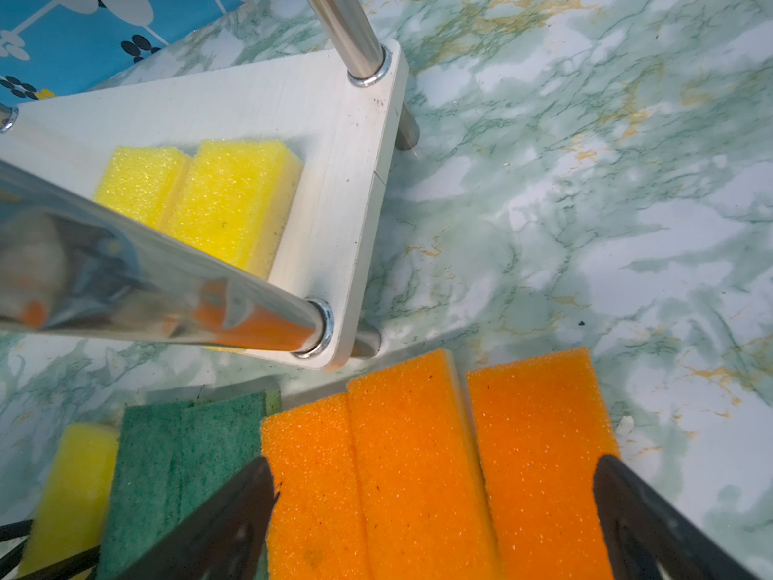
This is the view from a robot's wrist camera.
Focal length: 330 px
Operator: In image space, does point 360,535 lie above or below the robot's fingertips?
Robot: below
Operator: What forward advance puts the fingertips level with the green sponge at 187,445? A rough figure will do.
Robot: 10 centimeters
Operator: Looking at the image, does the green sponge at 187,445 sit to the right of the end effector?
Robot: no
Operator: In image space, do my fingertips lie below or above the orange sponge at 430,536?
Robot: above
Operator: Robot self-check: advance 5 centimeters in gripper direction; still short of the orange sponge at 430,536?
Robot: no
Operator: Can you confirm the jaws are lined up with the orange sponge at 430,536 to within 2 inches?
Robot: no
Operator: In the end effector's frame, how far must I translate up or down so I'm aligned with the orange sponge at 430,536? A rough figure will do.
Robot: 10 centimeters down
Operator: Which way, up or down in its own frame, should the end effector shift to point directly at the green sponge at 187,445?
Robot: down
